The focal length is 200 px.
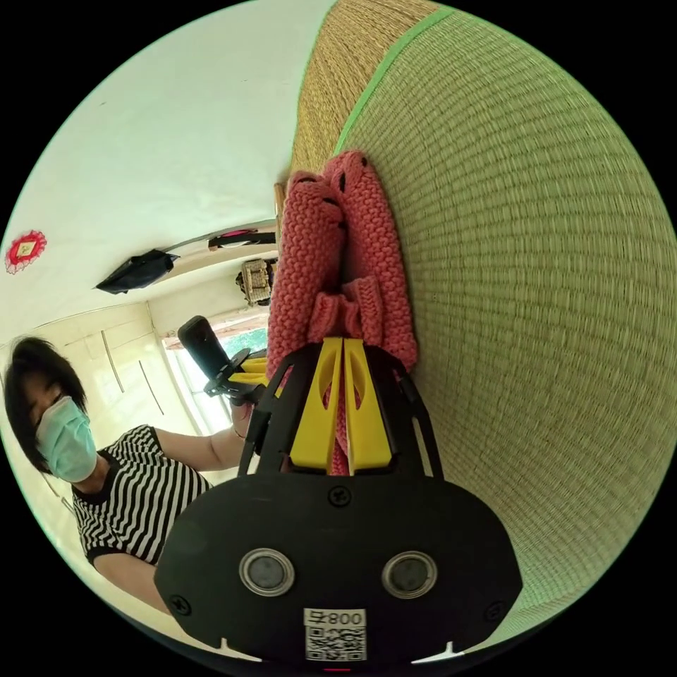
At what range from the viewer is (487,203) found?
0.07 m

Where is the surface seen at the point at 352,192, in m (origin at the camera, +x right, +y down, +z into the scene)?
(0.009, -0.126, 0.138)

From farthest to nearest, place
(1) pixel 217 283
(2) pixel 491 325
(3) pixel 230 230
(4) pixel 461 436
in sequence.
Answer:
(1) pixel 217 283, (3) pixel 230 230, (4) pixel 461 436, (2) pixel 491 325

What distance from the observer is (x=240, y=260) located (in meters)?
1.99

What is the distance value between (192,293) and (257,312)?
1.18 metres

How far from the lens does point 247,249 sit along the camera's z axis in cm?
184.1

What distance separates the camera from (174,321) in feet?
8.85

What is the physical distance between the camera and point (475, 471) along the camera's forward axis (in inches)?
4.24

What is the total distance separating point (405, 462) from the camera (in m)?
0.06

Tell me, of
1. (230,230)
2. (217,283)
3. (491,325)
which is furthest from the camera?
(217,283)

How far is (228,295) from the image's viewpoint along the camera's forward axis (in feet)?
9.16

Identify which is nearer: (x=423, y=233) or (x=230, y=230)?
(x=423, y=233)

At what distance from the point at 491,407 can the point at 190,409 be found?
494.7 centimetres

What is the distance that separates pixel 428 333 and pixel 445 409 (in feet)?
0.20

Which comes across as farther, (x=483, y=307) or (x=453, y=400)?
(x=453, y=400)

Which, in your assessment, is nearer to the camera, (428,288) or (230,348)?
(428,288)

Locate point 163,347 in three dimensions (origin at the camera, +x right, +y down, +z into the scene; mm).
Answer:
(-3217, 57, 2747)

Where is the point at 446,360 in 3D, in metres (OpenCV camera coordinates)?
(0.076, 0.012, 0.132)

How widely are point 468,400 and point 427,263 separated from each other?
99mm

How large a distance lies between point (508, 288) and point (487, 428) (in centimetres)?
8.4

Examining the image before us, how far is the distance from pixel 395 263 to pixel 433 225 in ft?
0.14

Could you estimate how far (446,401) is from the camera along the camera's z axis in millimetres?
138

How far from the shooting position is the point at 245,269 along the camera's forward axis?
6.946 feet
